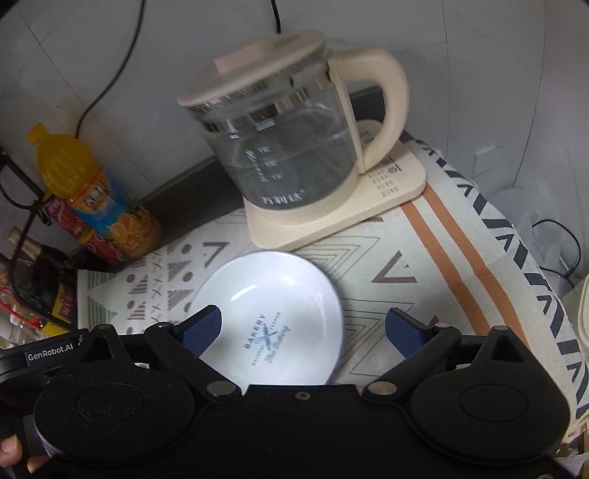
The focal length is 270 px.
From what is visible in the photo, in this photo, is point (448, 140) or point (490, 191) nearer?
point (448, 140)

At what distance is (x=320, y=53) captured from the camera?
179mm

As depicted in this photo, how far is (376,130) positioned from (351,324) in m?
0.261

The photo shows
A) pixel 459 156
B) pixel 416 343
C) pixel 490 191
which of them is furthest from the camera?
pixel 490 191

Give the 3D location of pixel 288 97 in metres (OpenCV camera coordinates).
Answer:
(-0.010, -0.111, 0.189)

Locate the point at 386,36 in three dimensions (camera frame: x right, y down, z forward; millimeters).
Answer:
(129, -315, 316)

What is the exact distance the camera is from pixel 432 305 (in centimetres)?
22.7

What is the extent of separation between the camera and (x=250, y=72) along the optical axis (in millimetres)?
170

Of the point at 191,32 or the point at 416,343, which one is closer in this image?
the point at 416,343

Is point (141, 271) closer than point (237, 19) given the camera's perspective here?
No

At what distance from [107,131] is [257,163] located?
0.278 metres

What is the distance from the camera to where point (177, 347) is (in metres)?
0.074

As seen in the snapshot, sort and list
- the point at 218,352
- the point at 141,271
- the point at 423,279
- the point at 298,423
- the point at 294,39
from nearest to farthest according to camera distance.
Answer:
the point at 298,423, the point at 294,39, the point at 423,279, the point at 218,352, the point at 141,271

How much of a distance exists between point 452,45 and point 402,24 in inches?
4.71

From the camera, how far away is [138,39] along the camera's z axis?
0.744 feet

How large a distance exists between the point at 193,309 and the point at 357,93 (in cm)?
38.6

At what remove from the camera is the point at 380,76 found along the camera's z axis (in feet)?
0.649

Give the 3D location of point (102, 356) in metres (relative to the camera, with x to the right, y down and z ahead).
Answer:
(-0.069, 0.039, 0.070)

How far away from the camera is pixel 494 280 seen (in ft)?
0.703

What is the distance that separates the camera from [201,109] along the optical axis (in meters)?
0.191

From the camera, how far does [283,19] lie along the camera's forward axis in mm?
269

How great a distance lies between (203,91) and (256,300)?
21.0cm

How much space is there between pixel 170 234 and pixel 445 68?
1.844ft
